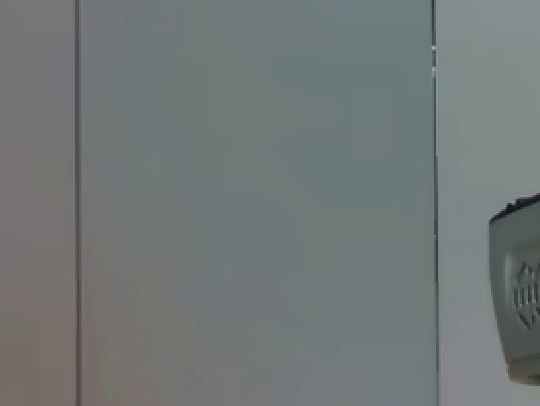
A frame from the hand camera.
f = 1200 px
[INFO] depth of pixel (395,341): 87 centimetres
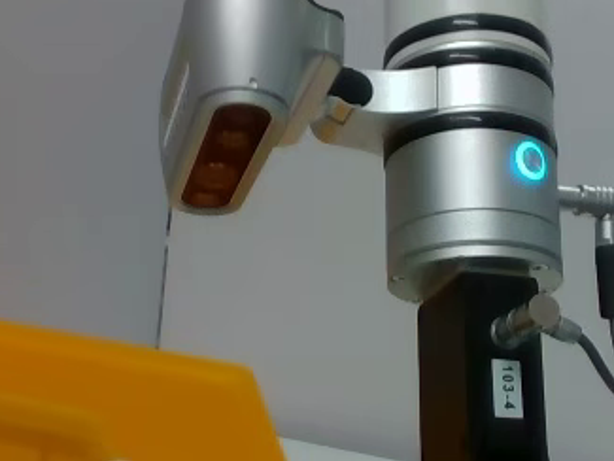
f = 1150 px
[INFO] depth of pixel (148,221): 93 centimetres
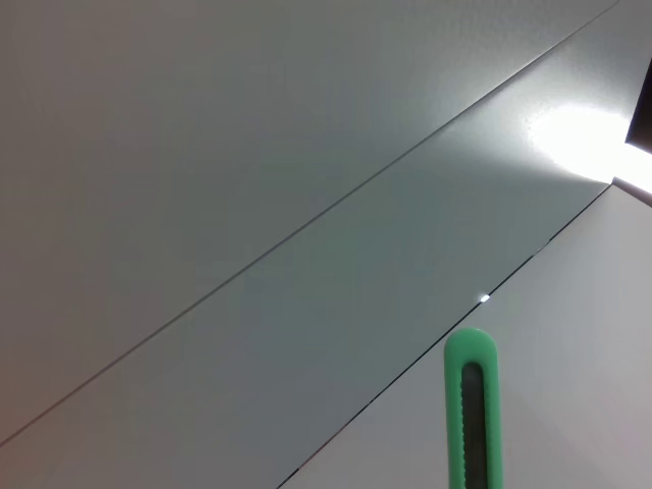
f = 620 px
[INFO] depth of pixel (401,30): 49 centimetres
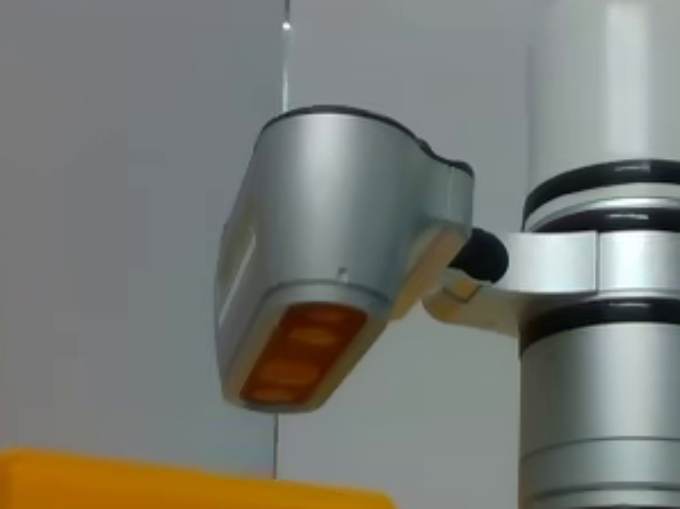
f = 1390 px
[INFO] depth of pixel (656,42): 37 centimetres
